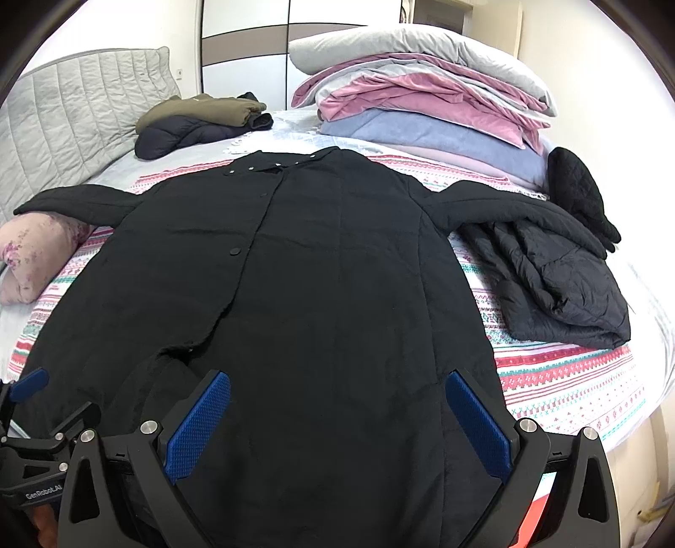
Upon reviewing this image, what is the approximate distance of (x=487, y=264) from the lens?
13.15 inches

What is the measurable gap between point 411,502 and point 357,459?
0.190 feet

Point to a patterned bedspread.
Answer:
[569, 374]

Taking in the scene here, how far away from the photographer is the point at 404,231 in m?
0.363

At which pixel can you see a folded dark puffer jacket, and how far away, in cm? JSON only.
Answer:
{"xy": [556, 286], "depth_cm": 24.4}

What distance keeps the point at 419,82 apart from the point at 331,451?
88.1cm

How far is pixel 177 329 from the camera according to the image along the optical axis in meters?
0.233

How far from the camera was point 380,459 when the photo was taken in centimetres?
17.5

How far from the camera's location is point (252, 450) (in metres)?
0.170

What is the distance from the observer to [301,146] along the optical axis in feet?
2.182

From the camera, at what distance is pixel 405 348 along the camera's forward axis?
247 mm

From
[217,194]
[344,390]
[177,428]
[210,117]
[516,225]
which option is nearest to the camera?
[177,428]

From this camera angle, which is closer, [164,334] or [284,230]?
[164,334]

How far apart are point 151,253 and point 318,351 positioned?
27.4 cm

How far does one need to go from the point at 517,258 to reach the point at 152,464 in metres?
0.406

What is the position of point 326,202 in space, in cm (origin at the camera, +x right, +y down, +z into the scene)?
(-2.0, -14.7, 39.5)

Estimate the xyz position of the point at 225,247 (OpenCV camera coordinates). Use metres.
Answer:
(-0.149, -0.062, 0.316)

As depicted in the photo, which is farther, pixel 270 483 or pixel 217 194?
pixel 217 194

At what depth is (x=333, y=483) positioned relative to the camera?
159mm
